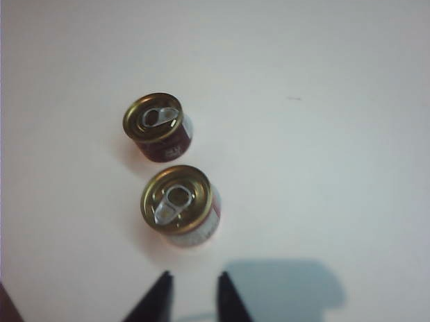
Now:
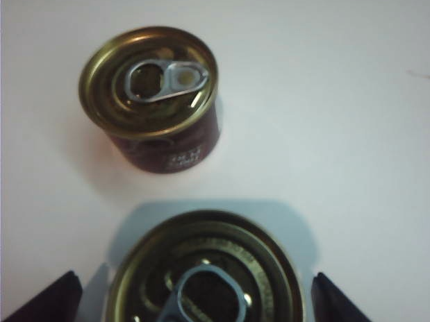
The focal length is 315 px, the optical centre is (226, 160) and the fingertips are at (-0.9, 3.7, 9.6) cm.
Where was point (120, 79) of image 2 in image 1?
[140, 118]
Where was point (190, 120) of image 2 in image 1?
[171, 131]
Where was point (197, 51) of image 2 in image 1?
[173, 102]
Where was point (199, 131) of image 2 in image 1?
[177, 137]
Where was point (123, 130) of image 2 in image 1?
[142, 139]
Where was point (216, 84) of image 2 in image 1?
[182, 115]
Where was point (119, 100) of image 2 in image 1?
[140, 127]
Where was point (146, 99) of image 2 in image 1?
[152, 125]
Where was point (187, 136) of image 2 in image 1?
[171, 140]
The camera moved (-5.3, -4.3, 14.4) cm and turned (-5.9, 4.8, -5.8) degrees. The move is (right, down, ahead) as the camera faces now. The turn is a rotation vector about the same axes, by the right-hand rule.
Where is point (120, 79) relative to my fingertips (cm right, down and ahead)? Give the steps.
Match in image 1: (140, 118)
Lens distortion: small
With the camera's turn undone = (140, 118) rotated by (5.9, -4.8, 5.8) degrees = (115, 72)
Disparity in y = 72 - 79 = -7 px, too small to triangulate
Depth by eye: about 12.9 cm
Right of the camera = (x - centre x) * depth / focal length = (120 - 226) * 12.9 / 315 = -4.3 cm
Down from the camera = (y - centre y) * depth / focal length = (79 - 160) * 12.9 / 315 = -3.3 cm
From the fingertips = (right, down, depth) - fingertips = (-4.3, -3.3, 12.9) - (-0.9, 3.7, 9.6) = (-3.4, -7.0, 3.3) cm
Between the fingers? no
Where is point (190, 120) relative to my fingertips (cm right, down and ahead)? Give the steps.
Match in image 1: (171, 131)
Lens distortion: small
With the camera's turn undone = (171, 131) rotated by (5.9, -4.8, 5.8) degrees = (147, 90)
Disparity in x = 147 - 190 = -43 px
Pixels from centre = 147 - 226 = -79 px
Depth = (focal length * move right - pixels from centre * move ahead) / disparity = (315 * (-5.3) - (-79) * 14.4) / (-43) = (-1669.5 - (-1137.6)) / (-43) = -531.9 / (-43) = 12.4 cm
Right of the camera = (x - centre x) * depth / focal length = (190 - 226) * 12.4 / 315 = -1.4 cm
Down from the camera = (y - centre y) * depth / focal length = (120 - 160) * 12.4 / 315 = -1.6 cm
From the fingertips = (right, down, depth) - fingertips = (-1.4, -1.6, 12.4) - (-0.9, 3.7, 9.6) = (-0.5, -5.3, 2.8) cm
Between the fingers? no
